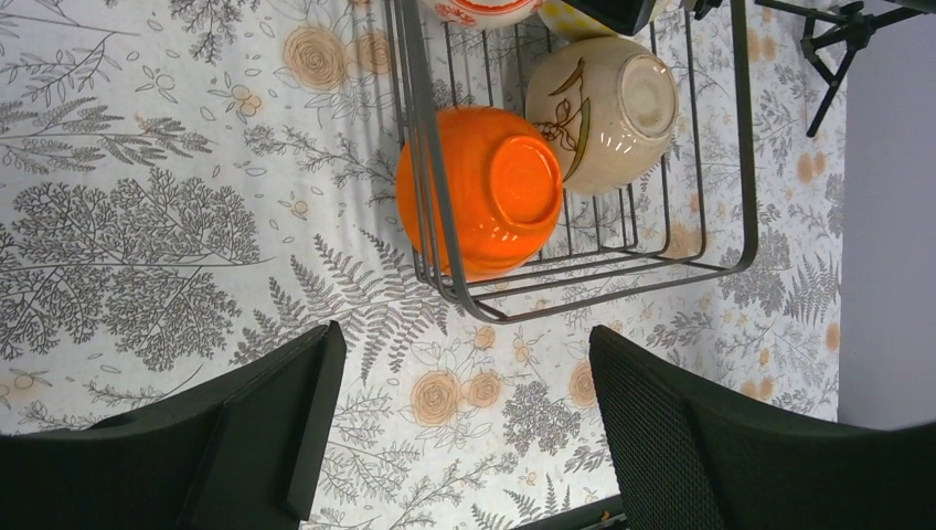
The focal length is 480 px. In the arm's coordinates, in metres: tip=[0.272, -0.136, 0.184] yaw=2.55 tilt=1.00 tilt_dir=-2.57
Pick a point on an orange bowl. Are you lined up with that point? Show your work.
Orange bowl: at (501, 166)
Going straight down, the gripper lands at: (322, 301)
Offset right in the image ≈ 0.080 m
Offset up in the image ≈ 0.079 m
Image right, in the arm's axes = (cos(yaw), sin(yaw)) = (cos(2.55), sin(2.55)) = (-0.830, 0.558)
Image up, in the arm's axes = (-sin(yaw), cos(yaw)) = (-0.558, -0.830)
Move = offset right × image right + offset up × image up = 0.080 × (-0.830, 0.558) + 0.079 × (-0.558, -0.830) = (-0.110, -0.021) m
Target = tip + move = (0.272, -0.136) + (-0.110, -0.021) = (0.162, -0.157) m
Length of the move = √((-0.110)² + (-0.021)²) = 0.112 m
Lined up (within 0.02 m)? 0.112 ≥ 0.02, so no
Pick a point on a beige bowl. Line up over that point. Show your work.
Beige bowl: at (603, 102)
Going straight down, the gripper lands at: (322, 301)
Offset right in the image ≈ 0.158 m
Offset up in the image ≈ 0.130 m
Image right, in the arm's axes = (cos(yaw), sin(yaw)) = (cos(2.55), sin(2.55)) = (-0.830, 0.558)
Image up, in the arm's axes = (-sin(yaw), cos(yaw)) = (-0.558, -0.830)
Move = offset right × image right + offset up × image up = 0.158 × (-0.830, 0.558) + 0.130 × (-0.558, -0.830) = (-0.204, -0.020) m
Target = tip + move = (0.272, -0.136) + (-0.204, -0.020) = (0.068, -0.156) m
Length of the move = √((-0.204)² + (-0.020)²) = 0.205 m
Lined up before the move (within 0.02 m)? 0.205 ≥ 0.02, so no
